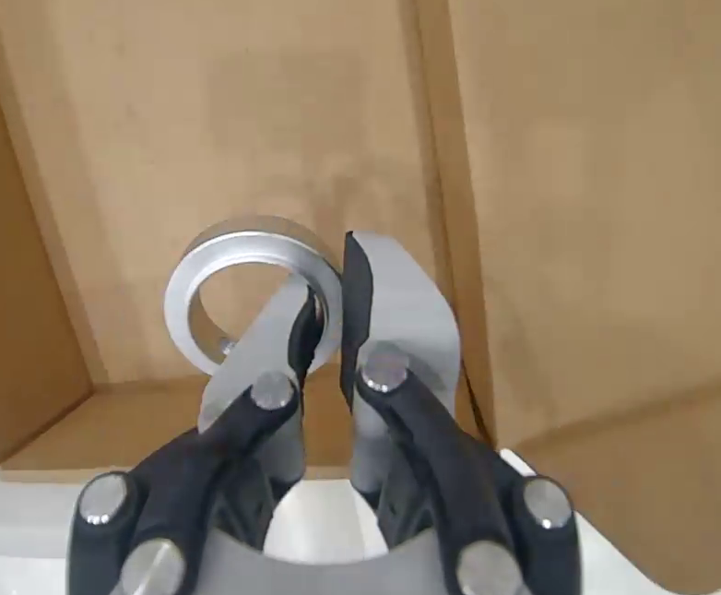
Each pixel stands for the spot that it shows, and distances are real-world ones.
How long would a straight line from point (404, 310) to point (505, 324) be? approx 4.6 cm
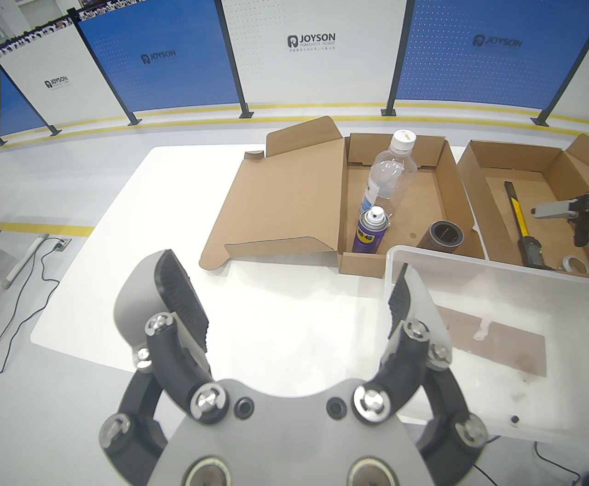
How long would a straight line from the dark sleeve @ (444, 234) to the bottle @ (389, 175) be? approx 13.7 cm
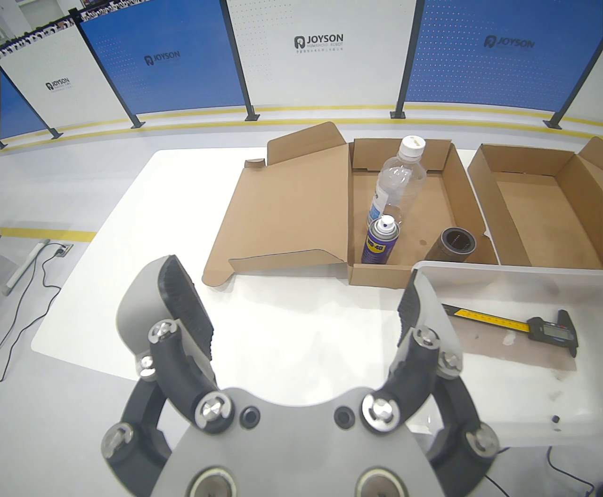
How long would a straight line from the black sleeve @ (454, 244) to the blue spray can @ (380, 242) be? approx 12.9 cm
